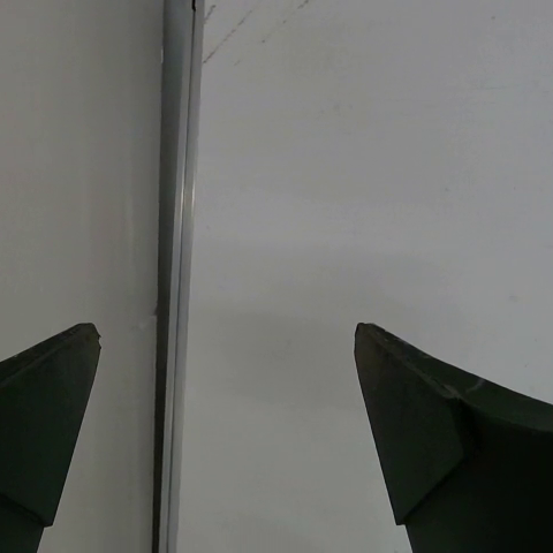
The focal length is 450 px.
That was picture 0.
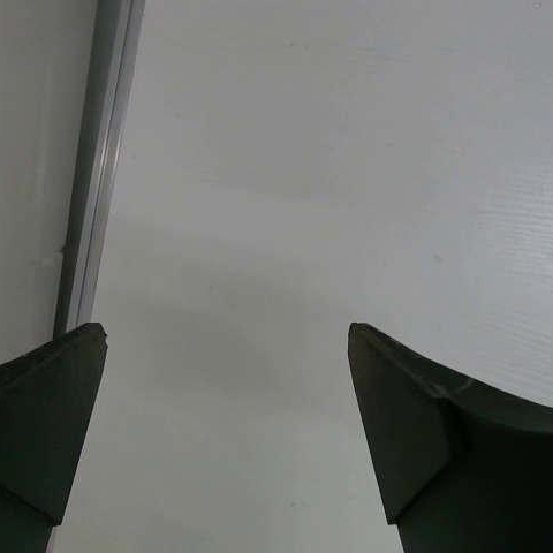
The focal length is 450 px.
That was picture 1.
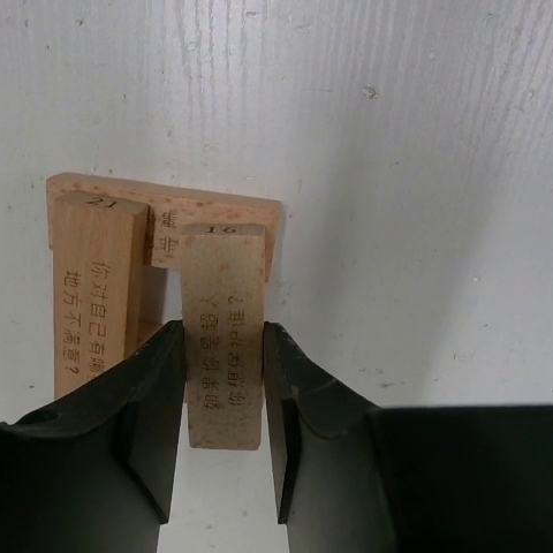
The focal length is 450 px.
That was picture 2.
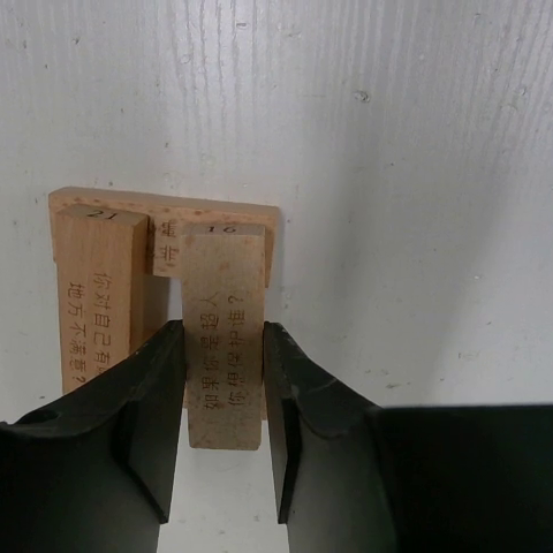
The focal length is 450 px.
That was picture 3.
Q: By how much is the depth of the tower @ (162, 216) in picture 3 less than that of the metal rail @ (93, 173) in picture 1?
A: 0.267 metres
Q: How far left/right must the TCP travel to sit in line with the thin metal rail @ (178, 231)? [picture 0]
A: left 0.056 metres
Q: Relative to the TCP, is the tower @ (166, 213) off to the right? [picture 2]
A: no
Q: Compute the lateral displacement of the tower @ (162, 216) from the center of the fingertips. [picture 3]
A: left 0.019 metres
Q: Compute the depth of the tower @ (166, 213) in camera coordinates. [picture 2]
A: ~0.140 metres
